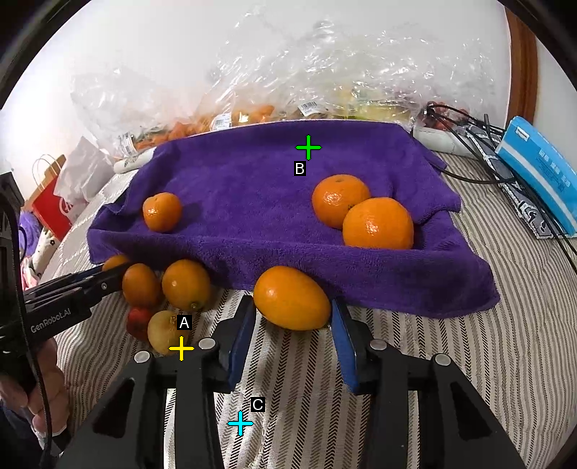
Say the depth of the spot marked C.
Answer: ~8.8 centimeters
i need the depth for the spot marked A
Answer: ~11.3 centimeters
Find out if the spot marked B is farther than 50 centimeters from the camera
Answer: Nope
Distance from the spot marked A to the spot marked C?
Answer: ~5.7 centimeters
